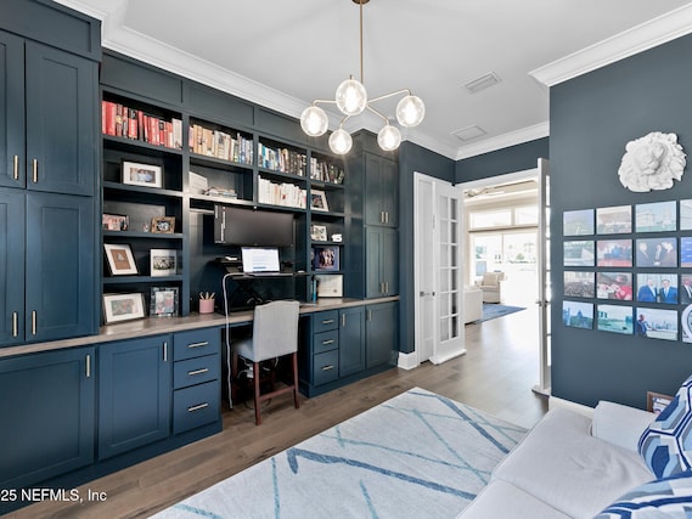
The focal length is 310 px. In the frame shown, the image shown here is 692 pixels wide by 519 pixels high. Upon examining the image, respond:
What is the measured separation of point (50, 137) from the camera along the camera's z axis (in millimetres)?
1888

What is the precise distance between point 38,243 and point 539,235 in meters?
3.77

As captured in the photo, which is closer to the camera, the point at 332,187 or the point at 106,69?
the point at 106,69

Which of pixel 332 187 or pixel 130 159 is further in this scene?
pixel 332 187

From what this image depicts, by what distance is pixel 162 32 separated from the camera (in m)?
2.27

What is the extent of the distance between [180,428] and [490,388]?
9.17 feet

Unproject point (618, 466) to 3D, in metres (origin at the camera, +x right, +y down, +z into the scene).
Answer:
(1.15, 0.87, 1.26)

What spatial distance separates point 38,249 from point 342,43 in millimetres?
2356

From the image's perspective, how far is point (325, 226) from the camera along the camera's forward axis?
3.84 meters

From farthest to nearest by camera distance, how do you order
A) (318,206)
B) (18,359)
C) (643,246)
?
1. (318,206)
2. (643,246)
3. (18,359)

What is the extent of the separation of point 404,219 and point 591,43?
7.37ft

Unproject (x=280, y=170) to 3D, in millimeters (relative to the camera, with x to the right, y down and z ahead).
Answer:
(-645, -886, 3146)

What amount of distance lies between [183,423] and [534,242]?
9594mm

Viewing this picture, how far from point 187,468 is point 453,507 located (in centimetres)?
163

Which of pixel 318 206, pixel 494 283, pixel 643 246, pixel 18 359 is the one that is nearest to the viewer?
pixel 18 359

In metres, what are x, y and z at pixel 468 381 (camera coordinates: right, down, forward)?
(1.34, 1.32, 3.33)

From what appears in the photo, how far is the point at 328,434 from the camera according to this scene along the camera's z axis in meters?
2.32

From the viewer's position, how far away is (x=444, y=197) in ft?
13.8

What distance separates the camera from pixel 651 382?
2097 mm

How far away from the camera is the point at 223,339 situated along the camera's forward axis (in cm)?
314

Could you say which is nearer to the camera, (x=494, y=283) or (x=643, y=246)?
(x=643, y=246)

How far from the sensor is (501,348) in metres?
4.50

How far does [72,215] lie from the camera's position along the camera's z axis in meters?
1.94
